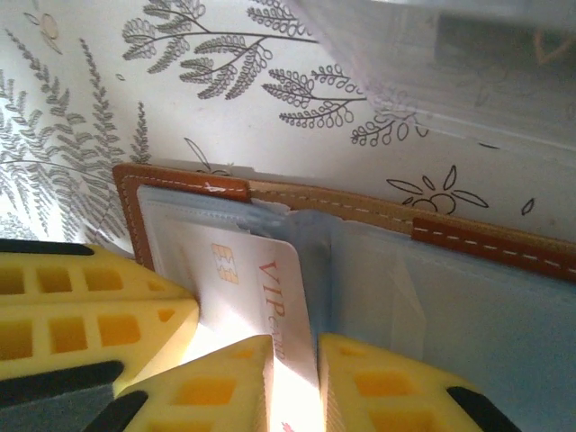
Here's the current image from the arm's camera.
camera-to-spot at pixel (253, 249) distance (cm)	9
camera depth of the spot at pixel (169, 205) (cm)	11
far object the spot at pixel (18, 57) vs the spot at pixel (412, 396)	spot at pixel (18, 57)
depth of the spot at pixel (268, 58) (cm)	8
the spot at pixel (25, 83) distance from lens (cm)	13
viewer distance to the spot at pixel (301, 338) (cm)	9
estimated 3D distance, the spot at pixel (253, 249) to the spot at pixel (301, 338) (cm)	3
